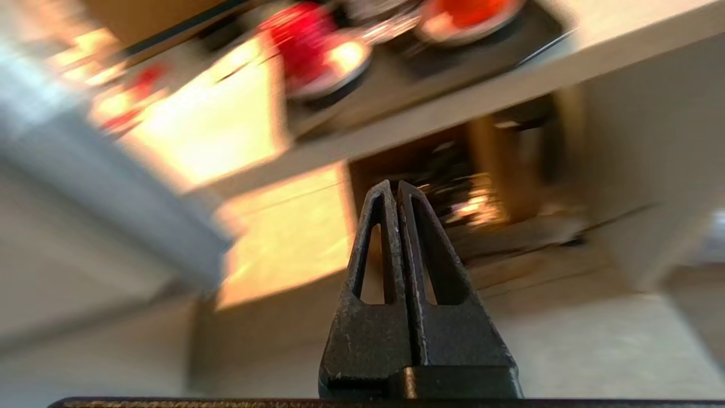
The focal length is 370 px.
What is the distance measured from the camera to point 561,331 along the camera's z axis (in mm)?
973

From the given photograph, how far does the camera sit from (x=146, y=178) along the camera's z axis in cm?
30.7

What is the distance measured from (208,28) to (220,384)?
105.4 centimetres

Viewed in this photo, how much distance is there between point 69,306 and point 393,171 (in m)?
1.03

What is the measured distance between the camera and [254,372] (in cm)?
115.8

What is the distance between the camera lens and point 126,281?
324mm

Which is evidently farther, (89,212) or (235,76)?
(235,76)

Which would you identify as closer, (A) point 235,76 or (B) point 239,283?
(A) point 235,76

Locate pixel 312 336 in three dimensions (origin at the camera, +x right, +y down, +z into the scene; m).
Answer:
(-0.159, 0.420, 1.167)

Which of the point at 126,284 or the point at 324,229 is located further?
the point at 324,229

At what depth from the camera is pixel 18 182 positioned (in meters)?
0.23

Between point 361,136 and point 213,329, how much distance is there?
1182 mm

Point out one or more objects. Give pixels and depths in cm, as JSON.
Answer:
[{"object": "dark tray", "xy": [396, 73], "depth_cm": 39.9}]

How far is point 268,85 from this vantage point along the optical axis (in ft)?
1.64

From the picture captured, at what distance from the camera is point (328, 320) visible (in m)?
1.18

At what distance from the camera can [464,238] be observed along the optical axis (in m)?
1.14

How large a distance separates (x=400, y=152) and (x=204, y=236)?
922 millimetres

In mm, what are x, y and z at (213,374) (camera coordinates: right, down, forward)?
(-488, 559, 1195)
